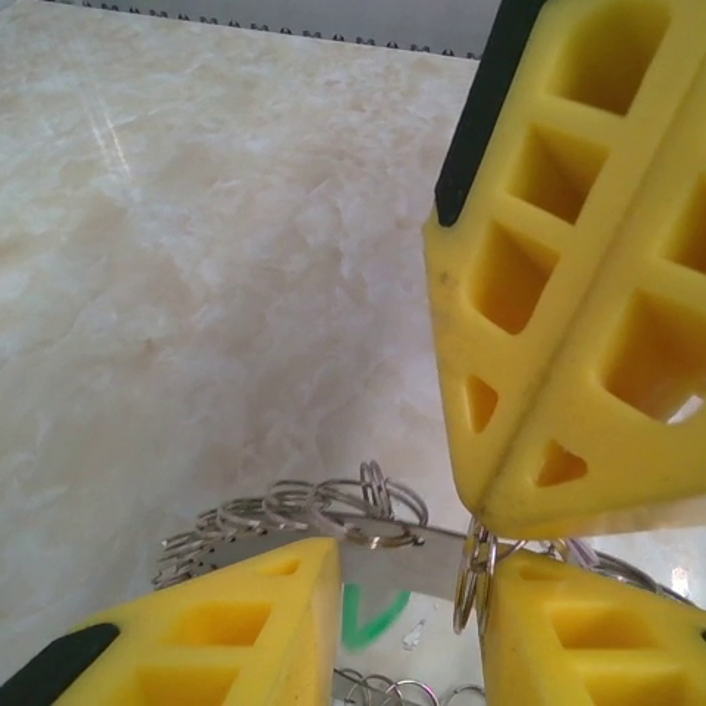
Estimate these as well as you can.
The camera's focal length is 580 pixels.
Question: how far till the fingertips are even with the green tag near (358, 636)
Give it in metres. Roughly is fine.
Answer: 0.08 metres forward.

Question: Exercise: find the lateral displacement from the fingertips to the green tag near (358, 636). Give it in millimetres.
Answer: Maybe 19 millimetres to the left.

